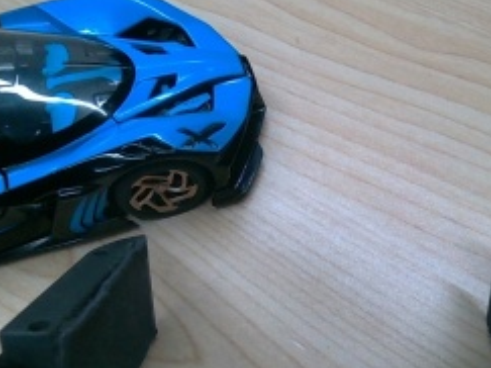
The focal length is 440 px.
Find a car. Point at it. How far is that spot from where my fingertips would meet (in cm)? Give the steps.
Where the fingertips would meet: at (318, 252), depth: about 11.2 cm
Car: at (59, 118), depth: about 9.9 cm
Ahead = object depth - fingertip depth = 9.9 - 11.2 = -1.3 cm
Right of the fingertips: about -6.0 cm
Down from the fingertips: about -3.1 cm
Distance = sqrt(ahead^2 + right^2 + down^2) = sqrt((-1.3)^2 + (-6.0)^2 + (-3.1)^2) = 6.9 cm
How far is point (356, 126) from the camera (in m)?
0.131
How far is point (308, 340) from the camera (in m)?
0.101
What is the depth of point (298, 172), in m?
0.123
